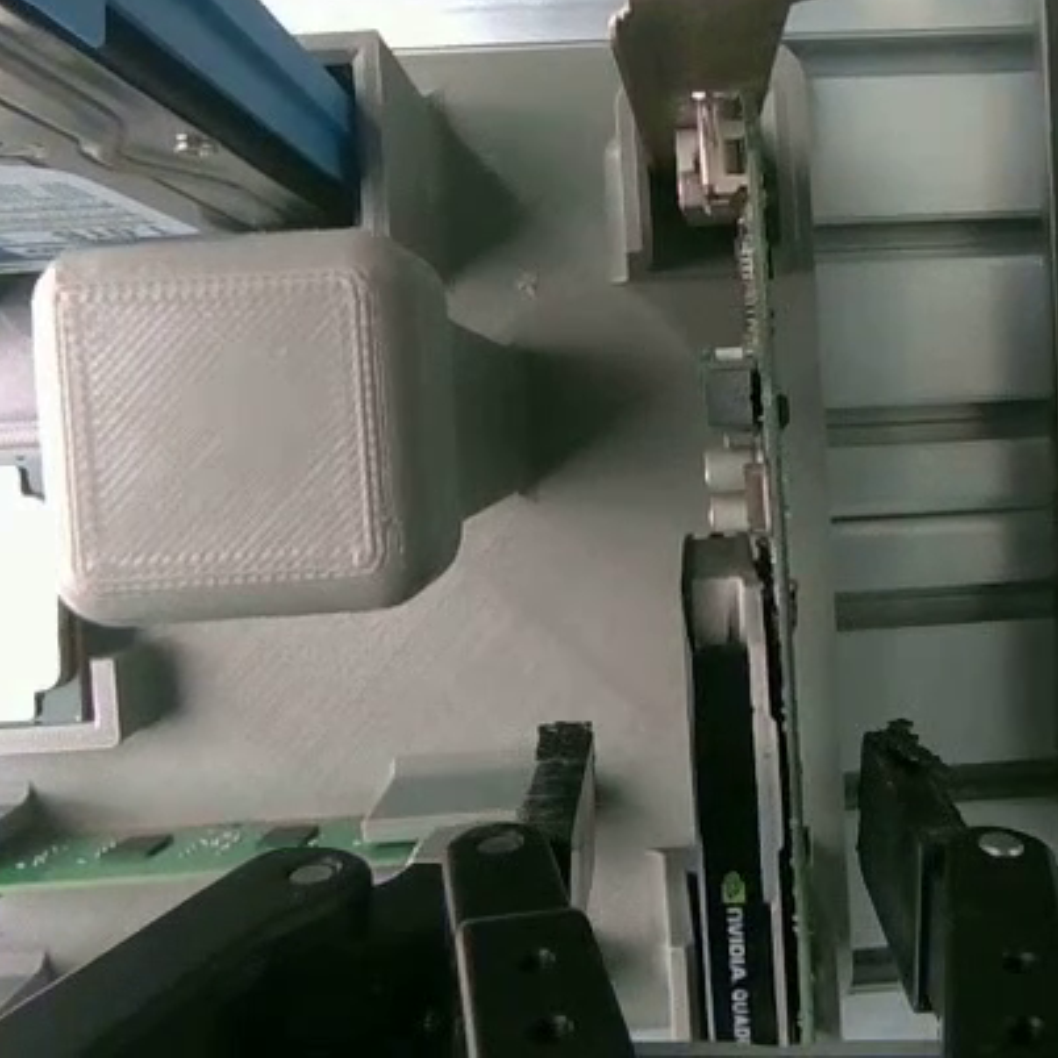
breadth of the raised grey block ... 30 millimetres
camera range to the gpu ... 145 millimetres
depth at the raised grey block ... 76 millimetres
